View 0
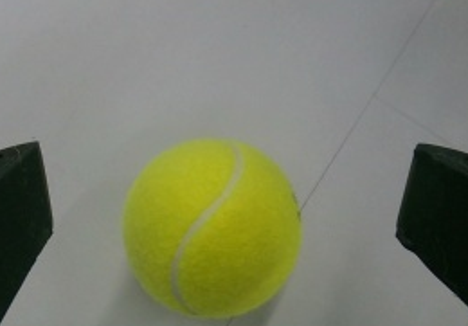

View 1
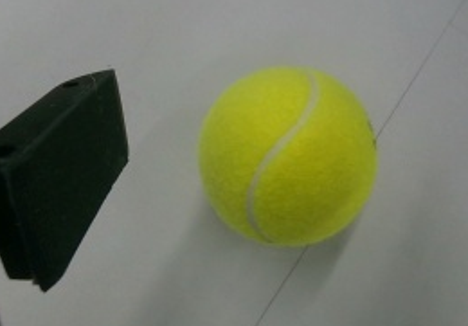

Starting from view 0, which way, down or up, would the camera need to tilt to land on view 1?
Down

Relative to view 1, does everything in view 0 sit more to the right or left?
Left

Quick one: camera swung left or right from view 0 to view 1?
Left

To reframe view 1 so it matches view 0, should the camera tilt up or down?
Up

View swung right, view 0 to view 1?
No

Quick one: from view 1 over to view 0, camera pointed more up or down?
Up

